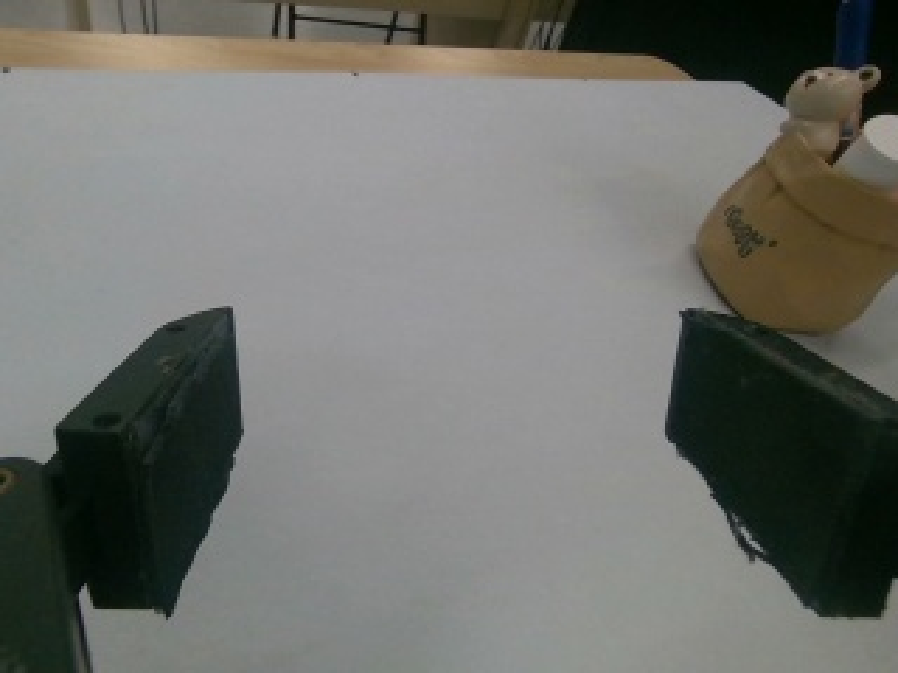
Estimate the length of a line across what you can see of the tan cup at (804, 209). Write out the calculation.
Physical size ≈ 7.4 cm
Endpoints: (758, 163), (879, 284)
Apparent size = √((879 - 758)² + (284 - 163)²) = 171 px
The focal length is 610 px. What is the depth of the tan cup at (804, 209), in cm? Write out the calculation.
Depth = focal length · physical size / apparent size = 610 · 7.4 / 171 = 26.4 cm
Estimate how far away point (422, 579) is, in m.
0.171
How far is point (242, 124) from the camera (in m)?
0.328
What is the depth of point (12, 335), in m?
0.201
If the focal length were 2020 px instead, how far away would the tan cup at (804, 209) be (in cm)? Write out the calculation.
Depth = focal length · physical size / apparent size = 2020 · 7.4 / 171 = 87.4 cm
